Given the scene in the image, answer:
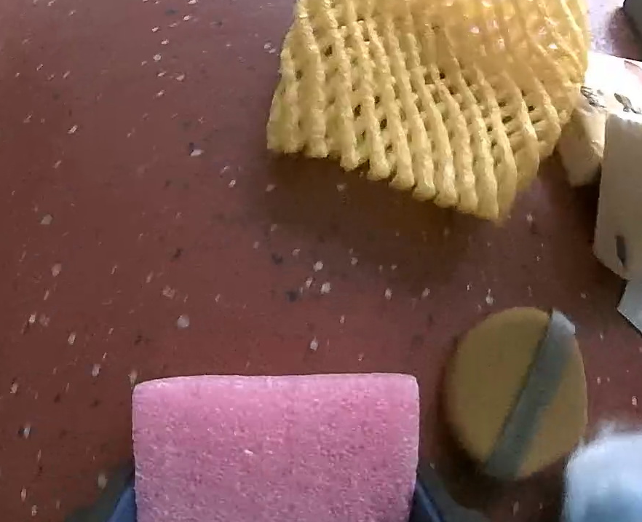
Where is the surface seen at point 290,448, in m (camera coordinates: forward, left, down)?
(0.092, 0.006, 0.041)

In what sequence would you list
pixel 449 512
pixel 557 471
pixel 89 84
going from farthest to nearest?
pixel 89 84, pixel 557 471, pixel 449 512

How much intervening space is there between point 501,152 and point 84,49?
0.508 ft

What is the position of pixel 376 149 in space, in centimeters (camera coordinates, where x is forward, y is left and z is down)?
(12.1, -1.6, -3.1)

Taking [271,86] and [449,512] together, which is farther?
[271,86]

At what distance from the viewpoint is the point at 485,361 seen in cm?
11.5

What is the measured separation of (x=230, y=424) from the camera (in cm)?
9.1

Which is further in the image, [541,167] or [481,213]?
[541,167]

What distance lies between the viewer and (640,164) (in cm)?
10.9

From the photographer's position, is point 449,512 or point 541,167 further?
point 541,167

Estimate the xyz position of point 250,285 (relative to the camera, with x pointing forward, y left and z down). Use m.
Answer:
(0.126, 0.020, 0.007)

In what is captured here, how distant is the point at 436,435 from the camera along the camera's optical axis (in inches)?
4.64

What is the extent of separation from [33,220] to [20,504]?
0.306ft

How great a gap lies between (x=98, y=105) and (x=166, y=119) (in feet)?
0.093

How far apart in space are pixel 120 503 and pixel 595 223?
17.0 centimetres

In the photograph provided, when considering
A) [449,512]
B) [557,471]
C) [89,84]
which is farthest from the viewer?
[89,84]

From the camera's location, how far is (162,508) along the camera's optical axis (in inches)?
3.33

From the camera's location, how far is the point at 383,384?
96mm

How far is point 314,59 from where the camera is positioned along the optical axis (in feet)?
0.408

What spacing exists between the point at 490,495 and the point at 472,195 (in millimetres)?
87

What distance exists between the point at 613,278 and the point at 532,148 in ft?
0.194

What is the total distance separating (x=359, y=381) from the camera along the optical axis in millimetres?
97

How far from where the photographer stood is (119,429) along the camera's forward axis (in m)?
0.111
